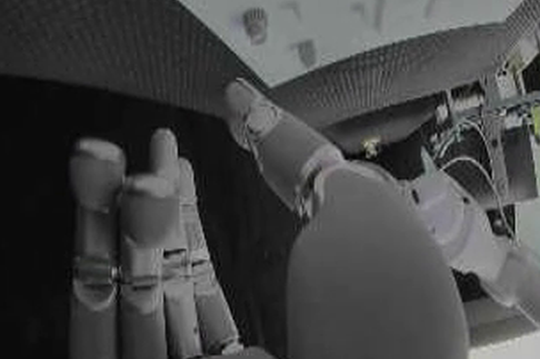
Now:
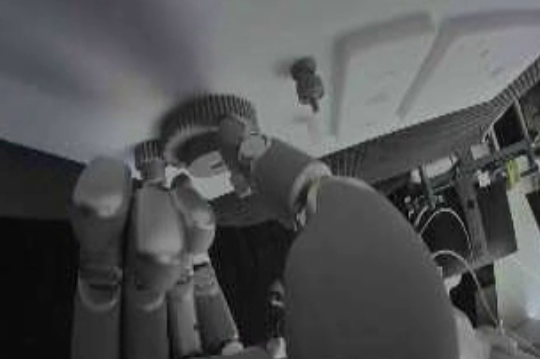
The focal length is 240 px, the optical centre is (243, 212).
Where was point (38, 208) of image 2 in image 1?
[136, 78]
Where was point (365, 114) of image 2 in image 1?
[400, 10]
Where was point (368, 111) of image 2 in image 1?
[403, 7]
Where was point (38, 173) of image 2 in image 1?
[160, 30]
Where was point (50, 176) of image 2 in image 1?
[167, 36]
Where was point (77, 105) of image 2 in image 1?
out of view
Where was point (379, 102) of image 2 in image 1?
[410, 0]
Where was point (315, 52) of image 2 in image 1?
out of view
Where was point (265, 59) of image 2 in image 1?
out of view
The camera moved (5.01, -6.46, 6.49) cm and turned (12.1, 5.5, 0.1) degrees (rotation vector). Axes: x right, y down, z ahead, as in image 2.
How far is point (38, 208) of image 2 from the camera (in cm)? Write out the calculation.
In image 1: (136, 78)
Lens distortion: too large to triangulate
Depth by eye: about 17.4 cm
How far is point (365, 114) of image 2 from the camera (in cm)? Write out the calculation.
In image 1: (400, 10)
Lens distortion: too large to triangulate
Depth by eye: about 16.6 cm
